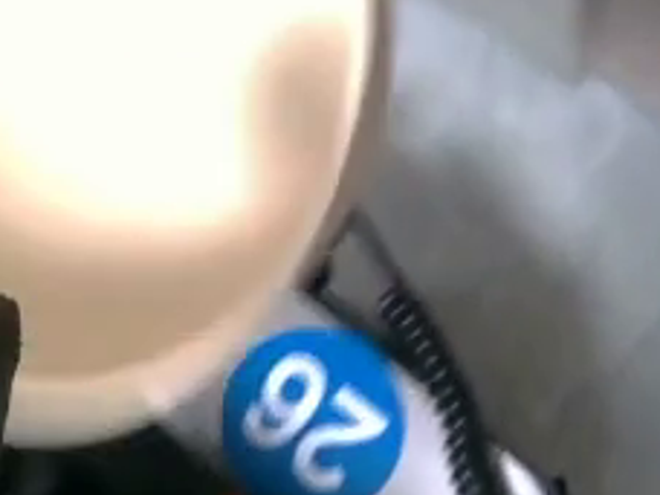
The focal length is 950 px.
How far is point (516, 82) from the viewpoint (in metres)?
0.703

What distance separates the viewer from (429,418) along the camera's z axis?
0.458m

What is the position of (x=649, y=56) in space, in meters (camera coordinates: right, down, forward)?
(0.183, -0.109, 0.562)

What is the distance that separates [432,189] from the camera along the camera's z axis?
0.711 meters

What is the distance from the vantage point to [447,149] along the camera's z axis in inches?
28.02

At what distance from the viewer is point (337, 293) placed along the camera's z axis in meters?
0.512

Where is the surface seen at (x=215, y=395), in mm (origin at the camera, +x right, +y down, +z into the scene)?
(-62, 80, 502)

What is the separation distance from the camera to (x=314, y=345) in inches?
19.03

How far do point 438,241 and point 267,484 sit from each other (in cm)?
28.2

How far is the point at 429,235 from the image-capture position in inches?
27.83

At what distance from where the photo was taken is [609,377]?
2.147ft

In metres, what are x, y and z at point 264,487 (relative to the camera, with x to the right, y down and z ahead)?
(-0.035, 0.125, 0.479)

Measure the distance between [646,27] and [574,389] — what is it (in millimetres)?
246

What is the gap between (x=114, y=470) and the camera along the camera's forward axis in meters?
0.503
